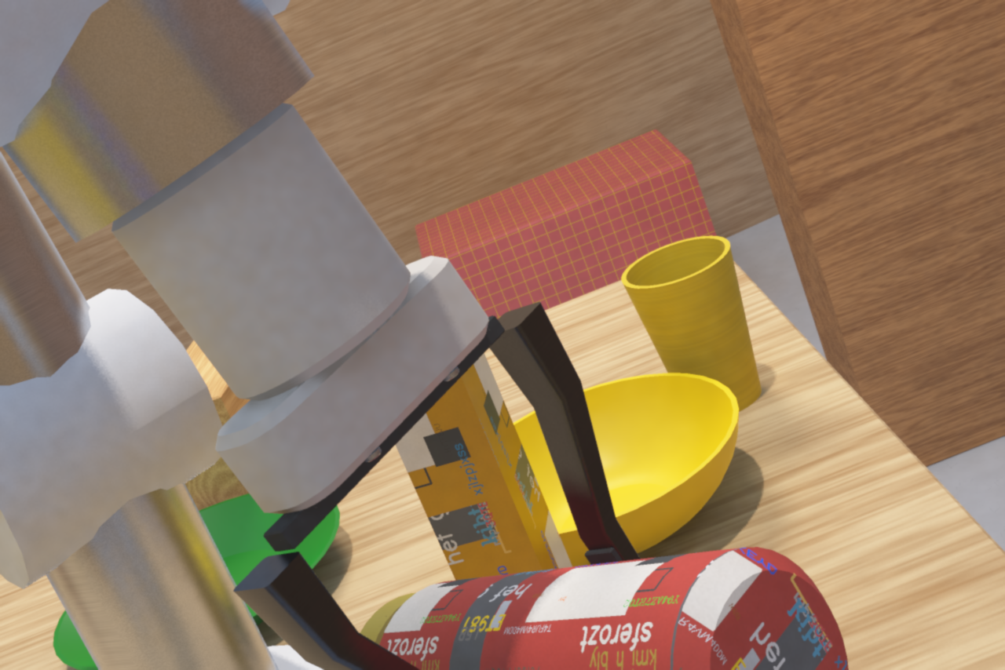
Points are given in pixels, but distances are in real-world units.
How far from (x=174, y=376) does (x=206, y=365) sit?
39.9 centimetres

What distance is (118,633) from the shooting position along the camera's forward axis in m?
0.669

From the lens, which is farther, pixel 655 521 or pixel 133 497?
pixel 655 521

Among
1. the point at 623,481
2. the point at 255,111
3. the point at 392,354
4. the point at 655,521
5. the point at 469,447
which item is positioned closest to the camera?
the point at 255,111

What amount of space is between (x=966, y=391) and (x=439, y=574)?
1.830 m

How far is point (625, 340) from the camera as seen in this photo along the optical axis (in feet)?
3.494

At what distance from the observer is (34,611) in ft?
3.328

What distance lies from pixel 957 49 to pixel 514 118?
59.37 inches

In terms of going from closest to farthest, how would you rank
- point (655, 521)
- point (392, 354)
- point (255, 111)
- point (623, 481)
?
point (255, 111) → point (392, 354) → point (655, 521) → point (623, 481)

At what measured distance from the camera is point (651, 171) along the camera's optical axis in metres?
3.197

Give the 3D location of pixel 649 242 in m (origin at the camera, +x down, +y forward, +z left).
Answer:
(-0.195, 3.221, -0.311)

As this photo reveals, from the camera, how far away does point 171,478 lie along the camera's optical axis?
2.194 feet

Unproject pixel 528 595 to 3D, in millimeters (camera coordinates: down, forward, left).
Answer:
(70, 410, -7)

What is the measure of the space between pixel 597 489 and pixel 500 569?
24.7 centimetres

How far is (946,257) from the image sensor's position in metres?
2.422

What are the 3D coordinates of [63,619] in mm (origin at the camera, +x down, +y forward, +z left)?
(173, 925, 267)

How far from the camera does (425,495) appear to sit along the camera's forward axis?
66.0cm

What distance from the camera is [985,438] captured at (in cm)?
253.5

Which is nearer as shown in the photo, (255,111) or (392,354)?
(255,111)

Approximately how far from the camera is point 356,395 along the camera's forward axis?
14.80 inches

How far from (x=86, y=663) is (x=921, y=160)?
5.906 ft

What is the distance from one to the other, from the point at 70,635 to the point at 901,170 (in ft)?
5.761
